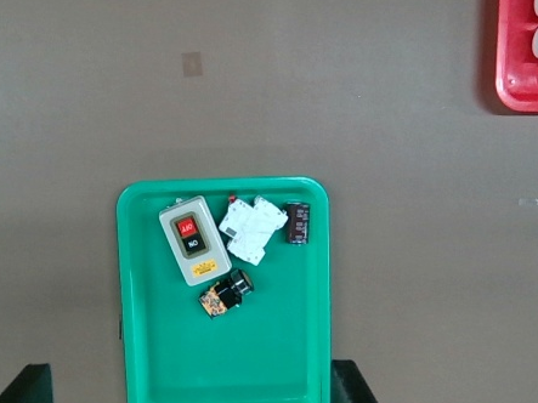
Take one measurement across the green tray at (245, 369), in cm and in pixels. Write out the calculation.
True span ≈ 26.4 cm
Edge pixels: (123, 307), (329, 301)
Span in pixels = sqrt((329 - 123)^2 + (307 - 301)^2) = 206 px
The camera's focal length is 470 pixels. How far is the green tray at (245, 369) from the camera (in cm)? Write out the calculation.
Depth = focal length * true span / span in pixels = 470 * 26.4 / 206 = 60.2 cm
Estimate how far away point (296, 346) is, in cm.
63.1
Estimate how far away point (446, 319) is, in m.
0.632
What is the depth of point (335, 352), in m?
0.635
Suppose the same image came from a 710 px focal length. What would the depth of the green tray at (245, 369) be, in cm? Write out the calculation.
Depth = focal length * true span / span in pixels = 710 * 26.4 / 206 = 91.0 cm
